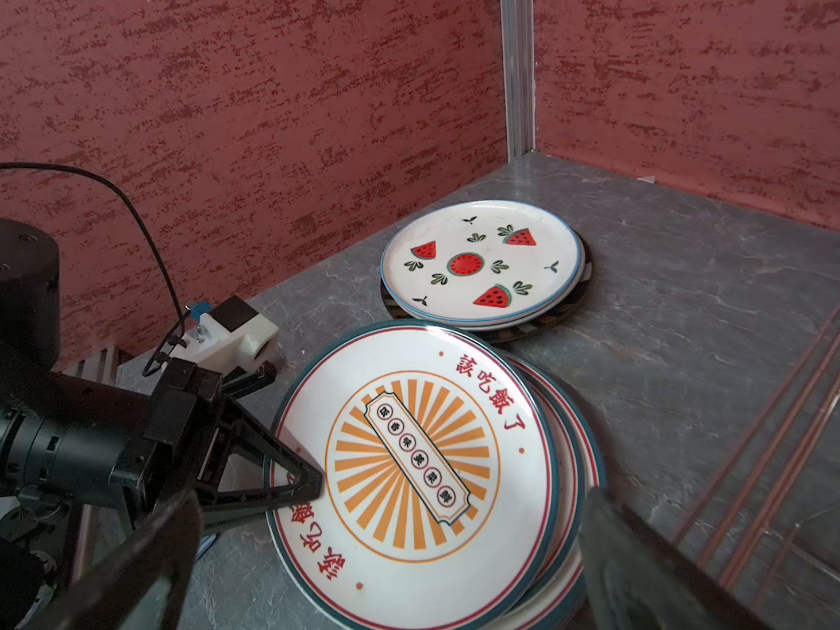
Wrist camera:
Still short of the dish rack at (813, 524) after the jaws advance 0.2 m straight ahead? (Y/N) N
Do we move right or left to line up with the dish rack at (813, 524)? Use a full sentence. With respect to the fingers, the dish rack at (813, 524) is located on the right.
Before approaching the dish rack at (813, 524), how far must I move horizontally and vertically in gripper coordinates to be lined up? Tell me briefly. Move 0.245 m right and 0.120 m down.
